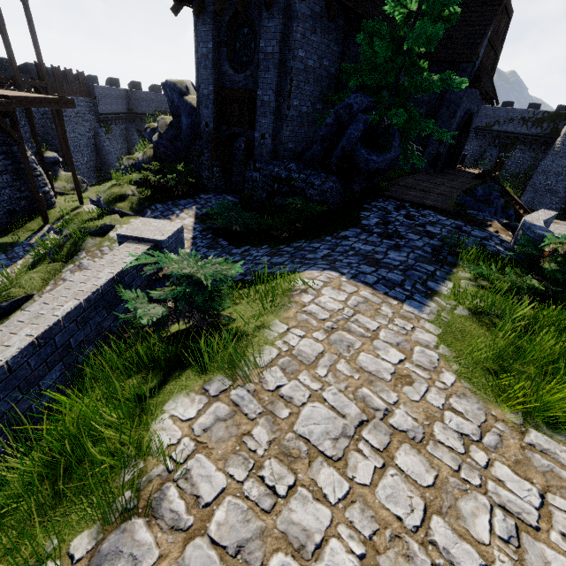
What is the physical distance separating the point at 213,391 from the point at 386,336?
2.36m

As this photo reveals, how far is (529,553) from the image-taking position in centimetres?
200

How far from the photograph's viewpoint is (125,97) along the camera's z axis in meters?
35.8

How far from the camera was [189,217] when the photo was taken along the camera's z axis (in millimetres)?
11930

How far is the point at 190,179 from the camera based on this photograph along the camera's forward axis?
42.8 feet

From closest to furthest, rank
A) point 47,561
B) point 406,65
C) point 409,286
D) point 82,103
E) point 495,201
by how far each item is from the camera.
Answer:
1. point 47,561
2. point 409,286
3. point 406,65
4. point 495,201
5. point 82,103

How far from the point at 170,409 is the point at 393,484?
2085 millimetres

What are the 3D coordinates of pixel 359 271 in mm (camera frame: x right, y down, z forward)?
(1491, -215, 5516)

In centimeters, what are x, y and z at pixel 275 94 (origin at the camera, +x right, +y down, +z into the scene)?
(-29, -719, 1078)

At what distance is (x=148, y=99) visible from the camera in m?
38.2

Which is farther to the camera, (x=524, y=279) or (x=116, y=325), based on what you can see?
(x=524, y=279)

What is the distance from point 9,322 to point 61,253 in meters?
7.63

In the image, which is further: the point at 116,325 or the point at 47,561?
the point at 116,325

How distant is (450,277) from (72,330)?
652 centimetres

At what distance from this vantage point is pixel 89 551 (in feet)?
6.08

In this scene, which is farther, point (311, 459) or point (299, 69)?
point (299, 69)

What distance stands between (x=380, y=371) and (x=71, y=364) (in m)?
4.06

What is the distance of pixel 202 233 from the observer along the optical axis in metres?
10.6

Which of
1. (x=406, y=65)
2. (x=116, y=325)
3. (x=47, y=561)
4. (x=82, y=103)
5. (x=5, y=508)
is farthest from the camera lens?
(x=82, y=103)

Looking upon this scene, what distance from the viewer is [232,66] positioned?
40.1 feet

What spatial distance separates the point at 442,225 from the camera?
872cm

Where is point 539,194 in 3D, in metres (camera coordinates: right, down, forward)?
(30.44, -10.53, 33.53)

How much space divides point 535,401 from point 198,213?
39.0 ft
